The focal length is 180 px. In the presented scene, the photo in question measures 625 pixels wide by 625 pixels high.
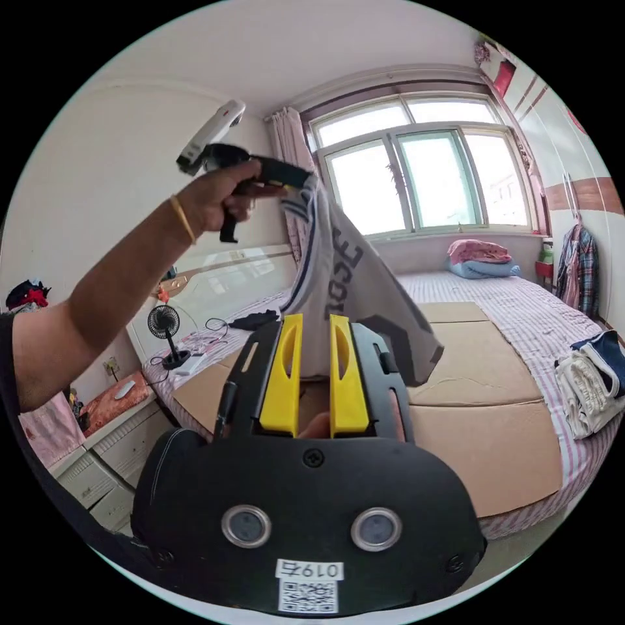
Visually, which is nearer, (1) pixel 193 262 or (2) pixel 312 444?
(2) pixel 312 444

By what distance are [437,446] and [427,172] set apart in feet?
10.27

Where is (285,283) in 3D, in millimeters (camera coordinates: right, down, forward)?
(-369, -459, 2498)

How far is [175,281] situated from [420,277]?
248.0cm

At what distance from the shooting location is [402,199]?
214.5cm

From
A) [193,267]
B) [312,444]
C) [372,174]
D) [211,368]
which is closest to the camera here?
[312,444]

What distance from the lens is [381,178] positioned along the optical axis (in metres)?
2.17

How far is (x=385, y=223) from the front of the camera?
2449 millimetres

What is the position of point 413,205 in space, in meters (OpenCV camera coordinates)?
(1.452, -1.596, 2.117)

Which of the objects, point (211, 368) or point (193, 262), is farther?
point (193, 262)

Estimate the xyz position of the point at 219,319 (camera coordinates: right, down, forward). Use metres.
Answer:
(-0.873, 0.026, 1.588)

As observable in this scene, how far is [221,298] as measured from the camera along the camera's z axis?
5.390 feet

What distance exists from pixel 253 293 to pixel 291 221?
1307mm

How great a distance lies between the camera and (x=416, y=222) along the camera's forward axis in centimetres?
219.6

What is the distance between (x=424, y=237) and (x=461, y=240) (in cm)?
55.3

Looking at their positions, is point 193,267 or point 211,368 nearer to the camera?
point 211,368

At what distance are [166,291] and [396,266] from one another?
2.60m

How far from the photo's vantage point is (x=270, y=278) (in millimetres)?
2260

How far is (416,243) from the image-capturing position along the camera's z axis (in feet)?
6.70

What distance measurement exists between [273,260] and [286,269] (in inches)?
9.93

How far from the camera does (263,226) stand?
2274mm

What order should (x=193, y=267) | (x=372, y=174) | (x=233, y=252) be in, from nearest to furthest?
1. (x=193, y=267)
2. (x=233, y=252)
3. (x=372, y=174)

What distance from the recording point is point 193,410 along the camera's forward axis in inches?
21.18
